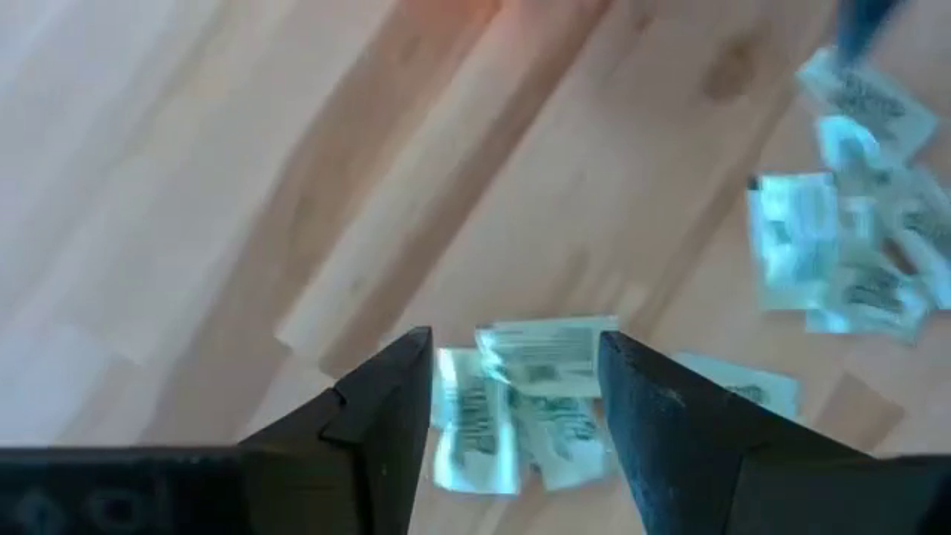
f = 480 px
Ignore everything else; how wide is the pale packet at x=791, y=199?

1.5 inches.

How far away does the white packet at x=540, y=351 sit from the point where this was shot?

8.4 inches.

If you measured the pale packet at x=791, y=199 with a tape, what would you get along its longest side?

2.4 inches.

